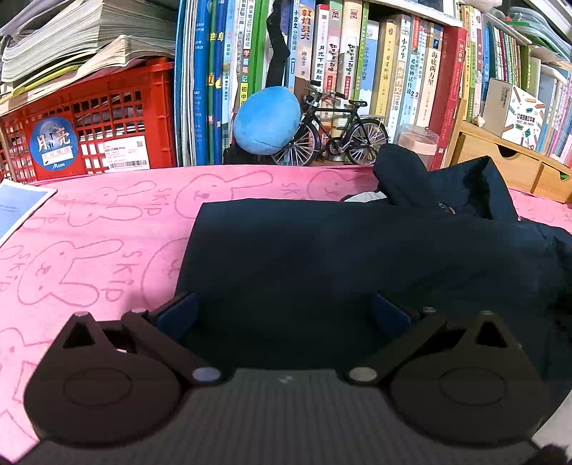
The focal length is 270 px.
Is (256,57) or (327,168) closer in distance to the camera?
(256,57)

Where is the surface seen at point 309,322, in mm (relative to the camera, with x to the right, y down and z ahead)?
(12, 47, 134)

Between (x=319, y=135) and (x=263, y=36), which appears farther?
(x=319, y=135)

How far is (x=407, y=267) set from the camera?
156 mm

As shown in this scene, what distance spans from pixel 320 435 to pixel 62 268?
217mm

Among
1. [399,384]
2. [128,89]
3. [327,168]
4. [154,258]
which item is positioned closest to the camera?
[399,384]

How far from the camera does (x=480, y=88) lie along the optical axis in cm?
30.5

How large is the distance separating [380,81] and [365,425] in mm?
365

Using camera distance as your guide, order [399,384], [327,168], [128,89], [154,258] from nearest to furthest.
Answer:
[399,384], [154,258], [128,89], [327,168]

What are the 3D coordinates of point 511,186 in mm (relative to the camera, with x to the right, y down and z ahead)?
(385, -79, 331)

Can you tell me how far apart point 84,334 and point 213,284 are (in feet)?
0.28

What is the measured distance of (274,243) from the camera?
0.544 feet

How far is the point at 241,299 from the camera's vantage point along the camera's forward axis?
143 millimetres

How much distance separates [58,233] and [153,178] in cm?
11.9

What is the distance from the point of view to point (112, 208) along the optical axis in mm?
221

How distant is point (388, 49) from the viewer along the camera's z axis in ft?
0.88

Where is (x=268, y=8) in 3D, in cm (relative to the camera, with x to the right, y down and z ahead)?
(-1.8, -23.8, 20.9)

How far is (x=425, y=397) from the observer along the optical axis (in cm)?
4.5

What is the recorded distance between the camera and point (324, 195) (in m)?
0.26

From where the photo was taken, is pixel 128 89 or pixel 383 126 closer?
pixel 128 89

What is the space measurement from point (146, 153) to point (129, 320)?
0.24 metres

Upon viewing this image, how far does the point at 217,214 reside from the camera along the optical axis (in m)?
0.18

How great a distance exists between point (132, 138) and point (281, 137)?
0.17m
